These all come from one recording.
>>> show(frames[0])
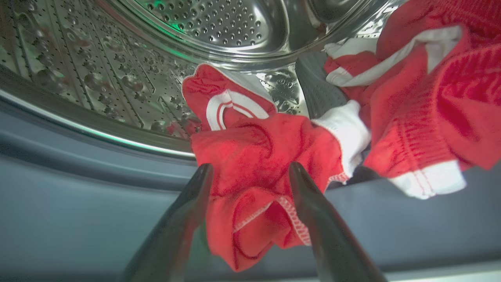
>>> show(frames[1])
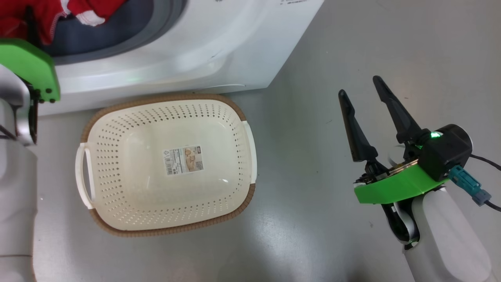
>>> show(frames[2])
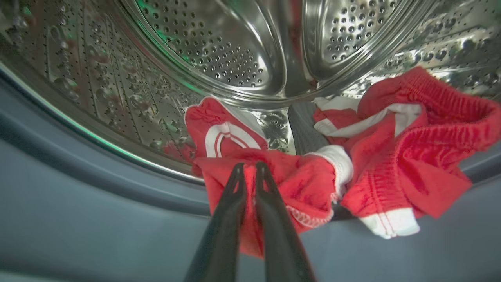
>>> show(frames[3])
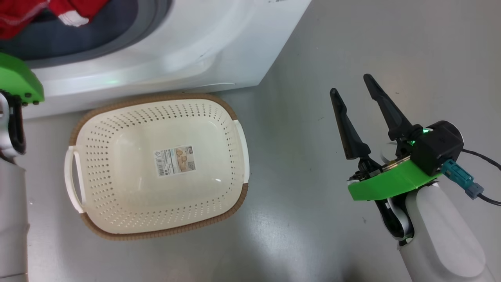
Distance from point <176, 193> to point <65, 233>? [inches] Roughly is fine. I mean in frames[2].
It's about 3 inches.
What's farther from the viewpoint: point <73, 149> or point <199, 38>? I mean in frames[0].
Point <199, 38>, it's more distant.
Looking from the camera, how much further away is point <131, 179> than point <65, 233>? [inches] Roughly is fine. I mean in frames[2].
I'd say 2 inches.
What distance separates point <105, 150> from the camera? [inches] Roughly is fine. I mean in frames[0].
Approximately 6 inches.
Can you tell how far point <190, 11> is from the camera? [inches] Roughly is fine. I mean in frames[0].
13 inches.
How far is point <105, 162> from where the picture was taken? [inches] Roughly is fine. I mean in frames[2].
Estimated at 6 inches.
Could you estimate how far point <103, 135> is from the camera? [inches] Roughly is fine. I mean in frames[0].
It's roughly 6 inches from the lens.
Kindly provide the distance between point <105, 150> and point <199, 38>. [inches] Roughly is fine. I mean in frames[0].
~12 inches
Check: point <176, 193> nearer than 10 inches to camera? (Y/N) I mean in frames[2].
Y
